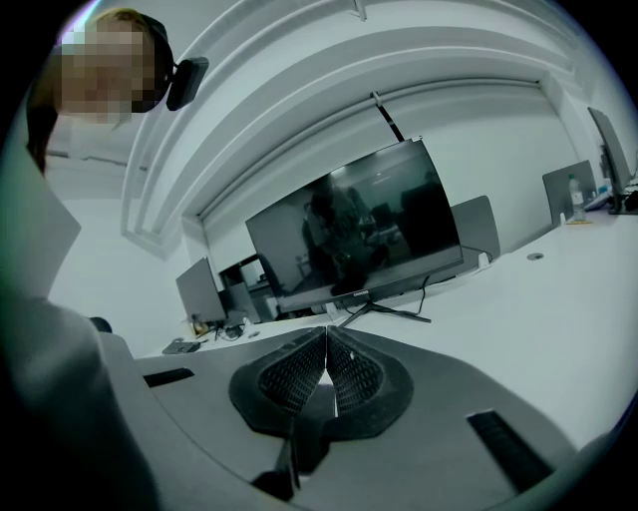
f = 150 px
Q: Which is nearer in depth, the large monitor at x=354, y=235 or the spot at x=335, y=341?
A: the spot at x=335, y=341
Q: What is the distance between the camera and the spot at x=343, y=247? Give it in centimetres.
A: approximately 41 cm
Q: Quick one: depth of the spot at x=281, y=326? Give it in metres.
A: approximately 0.64 m
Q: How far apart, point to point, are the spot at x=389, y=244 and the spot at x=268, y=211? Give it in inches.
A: approximately 15 in
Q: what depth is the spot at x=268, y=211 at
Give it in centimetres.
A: approximately 46 cm
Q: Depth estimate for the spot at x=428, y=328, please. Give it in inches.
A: approximately 12 in
